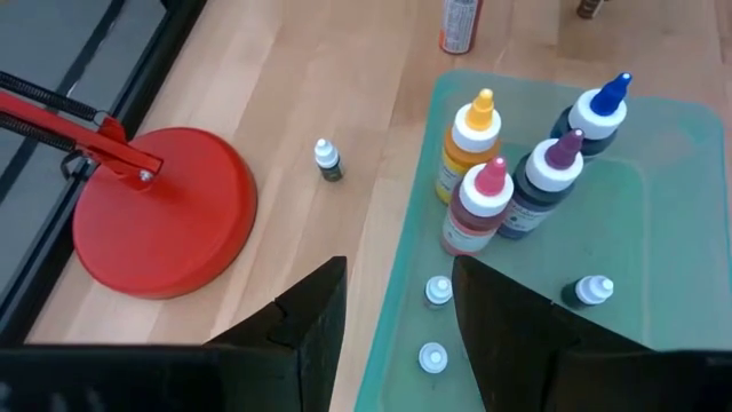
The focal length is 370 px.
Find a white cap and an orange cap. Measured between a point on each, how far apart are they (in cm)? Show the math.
White cap: pixel (432, 354), depth ~ 22.6 cm
Orange cap: pixel (478, 119), depth ~ 21.0 cm
Gap in the image plane ~ 14.1 cm
Depth gap = 22.6 - 21.0 = 1.6 cm
Total distance = sqrt(gap in the image plane**2 + depth gap**2) = sqrt(14.1**2 + 1.6**2) = 14.2 cm
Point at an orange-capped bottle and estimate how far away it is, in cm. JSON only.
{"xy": [471, 147], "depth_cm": 22.0}
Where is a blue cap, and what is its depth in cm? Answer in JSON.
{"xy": [606, 101], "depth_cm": 20.7}
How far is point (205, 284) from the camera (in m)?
0.293
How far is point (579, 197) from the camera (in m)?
0.297
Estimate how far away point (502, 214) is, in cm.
21.4
